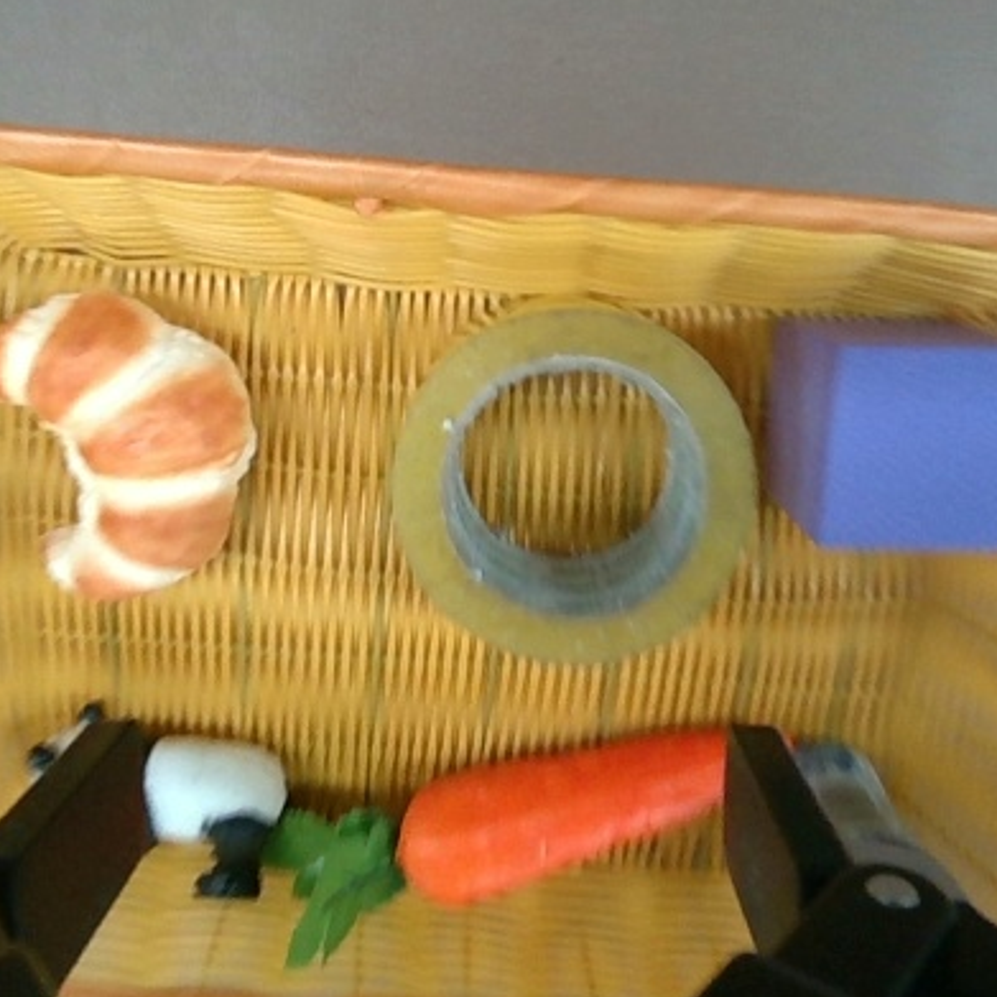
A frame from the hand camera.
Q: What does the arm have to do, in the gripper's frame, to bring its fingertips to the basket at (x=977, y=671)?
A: 17.7 cm to the right / 4.4 cm down / 17.2 cm forward
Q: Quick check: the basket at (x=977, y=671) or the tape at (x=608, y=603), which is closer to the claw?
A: the tape
